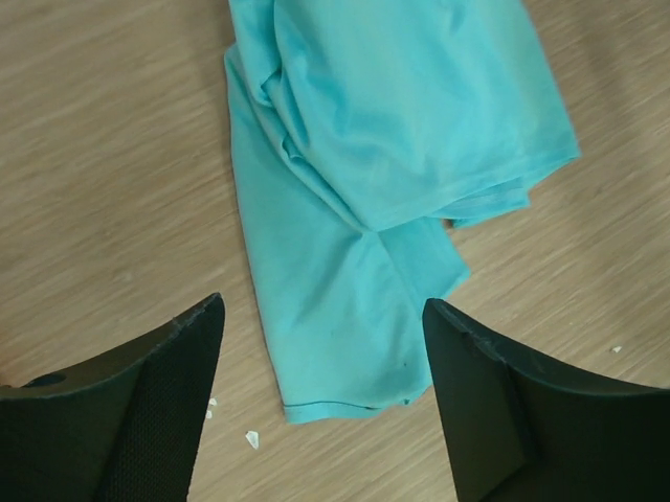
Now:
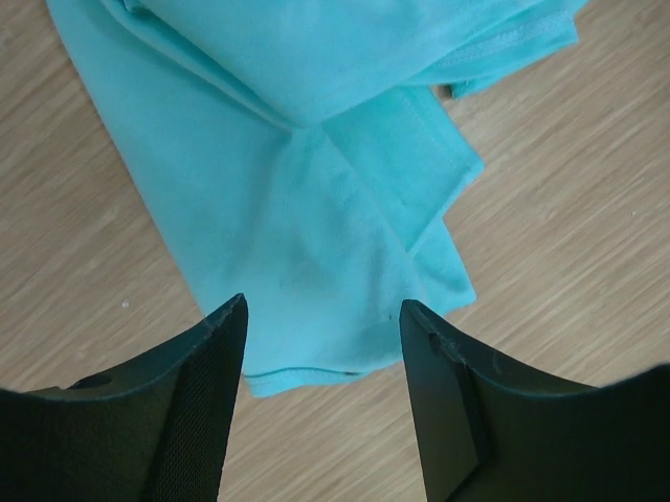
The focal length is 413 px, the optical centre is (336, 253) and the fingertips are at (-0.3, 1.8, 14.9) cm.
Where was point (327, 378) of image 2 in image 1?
[350, 411]
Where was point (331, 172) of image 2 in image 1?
[379, 261]
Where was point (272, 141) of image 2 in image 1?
[349, 237]
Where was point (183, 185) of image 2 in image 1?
[282, 256]
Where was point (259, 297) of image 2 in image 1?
[314, 341]
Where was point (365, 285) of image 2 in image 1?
[390, 339]
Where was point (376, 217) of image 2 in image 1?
[402, 293]
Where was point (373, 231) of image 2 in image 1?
[399, 303]
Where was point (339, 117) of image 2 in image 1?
[389, 230]
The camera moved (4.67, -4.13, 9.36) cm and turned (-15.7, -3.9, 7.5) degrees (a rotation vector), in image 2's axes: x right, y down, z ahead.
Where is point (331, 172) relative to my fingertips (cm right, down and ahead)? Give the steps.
Match in image 1: (379, 261)
Lens distortion: small
Without the rotation = (379, 261) rotated by (15.7, 3.9, -7.5) degrees = (403, 137)
Shift in x = 403 - 331 = 72 px
Pixels from centre = 403 - 336 = 67 px
Depth = (focal length * move right - pixels from centre * move ahead) / shift = (413 * 4.67 - 67 * 9.36) / 72 = (1928.71 - 627.12) / 72 = 1301.59 / 72 = 18.1 cm
Right of the camera = (x - centre x) * depth / focal length = (331 - 336) * 18.1 / 413 = -0.2 cm
Down from the camera = (y - centre y) * depth / focal length = (172 - 253) * 18.1 / 413 = -3.5 cm
Offset = (right, down, depth) - fingertips = (-0.2, -3.5, 18.1) - (-0.3, 1.8, 14.9) = (0.1, -5.3, 3.2) cm
Between the fingers? no
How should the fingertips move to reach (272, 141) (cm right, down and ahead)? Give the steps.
Match in image 1: (349, 237)
Lens distortion: small
Without the rotation = (349, 237) rotated by (15.7, 3.9, -7.5) degrees = (369, 116)
Shift in x = 369 - 272 = 97 px
Pixels from centre = 369 - 336 = 33 px
Depth = (focal length * move right - pixels from centre * move ahead) / shift = (413 * 4.67 - 33 * 9.36) / 97 = (1928.71 - 308.88) / 97 = 1619.83 / 97 = 16.7 cm
Right of the camera = (x - centre x) * depth / focal length = (272 - 336) * 16.7 / 413 = -2.6 cm
Down from the camera = (y - centre y) * depth / focal length = (141 - 253) * 16.7 / 413 = -4.5 cm
Offset = (right, down, depth) - fingertips = (-2.6, -4.5, 16.7) - (-0.3, 1.8, 14.9) = (-2.3, -6.3, 1.8) cm
Between the fingers? no
